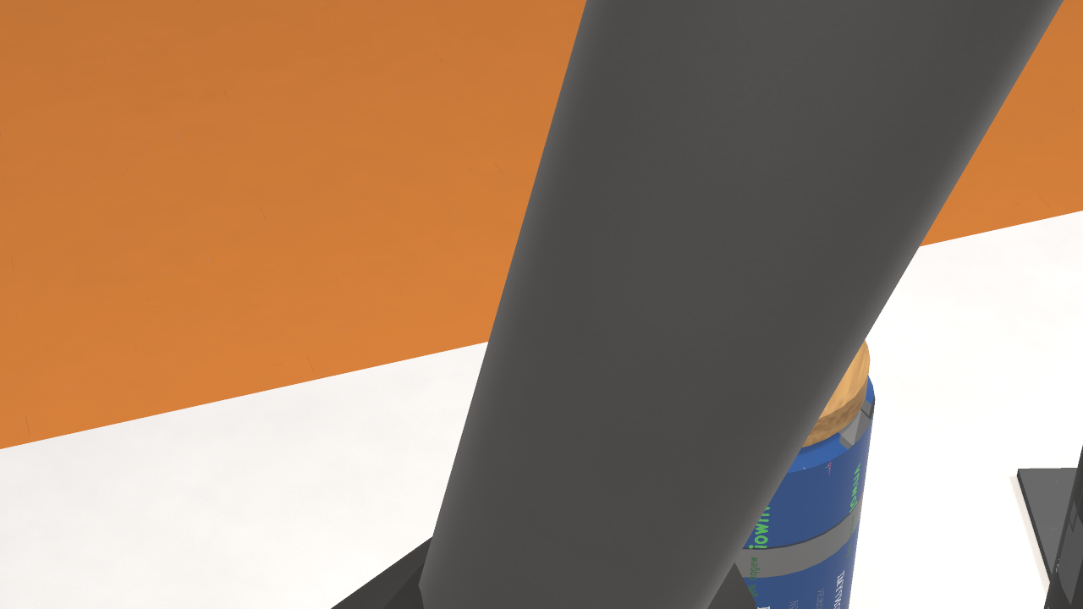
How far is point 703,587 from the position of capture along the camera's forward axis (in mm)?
336

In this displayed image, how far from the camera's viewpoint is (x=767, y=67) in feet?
0.714

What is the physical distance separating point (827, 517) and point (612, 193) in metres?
0.338

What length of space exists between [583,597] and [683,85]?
0.446 feet

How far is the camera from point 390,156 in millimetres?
2076

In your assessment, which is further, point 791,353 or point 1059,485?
point 1059,485

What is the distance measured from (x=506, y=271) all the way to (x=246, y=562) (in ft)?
3.942

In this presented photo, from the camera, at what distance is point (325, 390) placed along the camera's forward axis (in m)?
0.772

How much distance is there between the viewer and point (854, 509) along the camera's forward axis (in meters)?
0.579

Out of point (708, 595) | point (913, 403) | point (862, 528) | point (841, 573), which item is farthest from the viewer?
point (913, 403)

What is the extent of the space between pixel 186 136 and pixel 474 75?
1.306 feet

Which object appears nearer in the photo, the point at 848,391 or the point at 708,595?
the point at 708,595

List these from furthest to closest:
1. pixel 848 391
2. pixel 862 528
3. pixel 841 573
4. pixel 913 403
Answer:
pixel 913 403
pixel 862 528
pixel 841 573
pixel 848 391

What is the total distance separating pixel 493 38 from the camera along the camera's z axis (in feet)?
7.586

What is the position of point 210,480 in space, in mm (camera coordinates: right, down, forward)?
(-148, 79, 726)

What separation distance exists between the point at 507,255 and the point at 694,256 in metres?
1.656

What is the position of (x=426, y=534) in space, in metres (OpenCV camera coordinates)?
(-0.049, 0.099, 0.695)

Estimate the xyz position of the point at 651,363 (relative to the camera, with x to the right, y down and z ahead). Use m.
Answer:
(0.018, 0.010, 0.269)

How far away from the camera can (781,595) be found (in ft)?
1.901

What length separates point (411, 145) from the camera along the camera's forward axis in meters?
2.095

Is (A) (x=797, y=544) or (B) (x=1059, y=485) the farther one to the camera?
(B) (x=1059, y=485)

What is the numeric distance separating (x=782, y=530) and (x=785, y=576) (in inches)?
0.94

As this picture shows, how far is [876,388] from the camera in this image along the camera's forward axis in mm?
761
